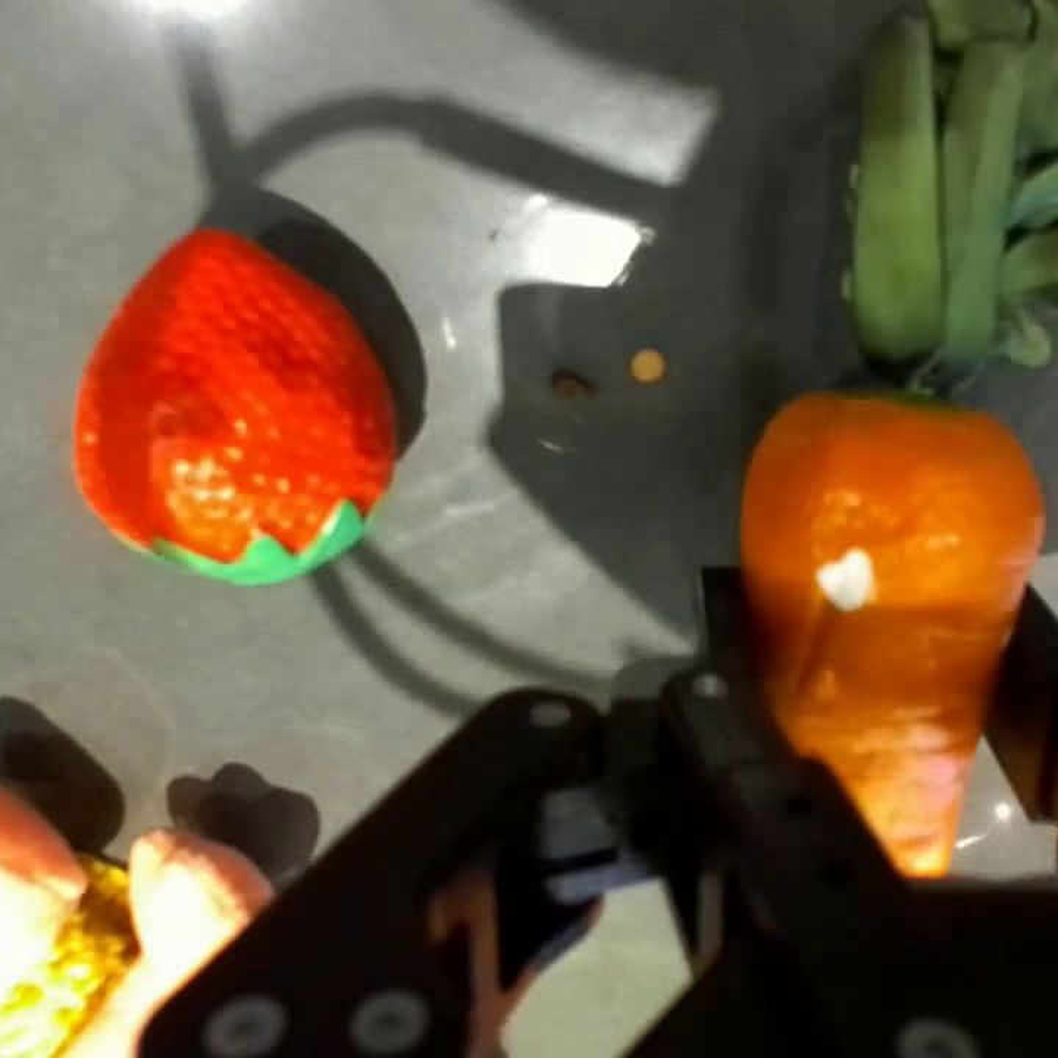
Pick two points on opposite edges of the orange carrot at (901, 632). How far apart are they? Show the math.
Real span: about 3.4 cm
Edges: (745, 588), (997, 660)
Apparent span = sqrt((997 - 745)^2 + (660 - 588)^2) = 262 px
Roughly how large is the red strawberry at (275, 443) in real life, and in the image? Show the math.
Real span: about 4.3 cm
Edges: (99, 341), (377, 502)
Apparent span = sqrt((377 - 99)^2 + (502 - 341)^2) = 321 px
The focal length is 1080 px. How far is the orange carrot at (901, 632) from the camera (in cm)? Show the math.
Distance from the camera = focal length * real span / apparent span = 1080 * 3.4 / 262 = 14.0 cm
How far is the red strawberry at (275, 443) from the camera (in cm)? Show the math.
Distance from the camera = focal length * real span / apparent span = 1080 * 4.3 / 321 = 14.5 cm
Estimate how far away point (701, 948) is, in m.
0.111
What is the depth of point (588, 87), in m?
0.162
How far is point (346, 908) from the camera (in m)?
0.089
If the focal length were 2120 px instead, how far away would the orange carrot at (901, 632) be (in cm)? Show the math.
Distance from the camera = focal length * real span / apparent span = 2120 * 3.4 / 262 = 27.5 cm
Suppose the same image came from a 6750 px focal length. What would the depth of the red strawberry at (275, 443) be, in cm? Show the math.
Distance from the camera = focal length * real span / apparent span = 6750 * 4.3 / 321 = 90.4 cm
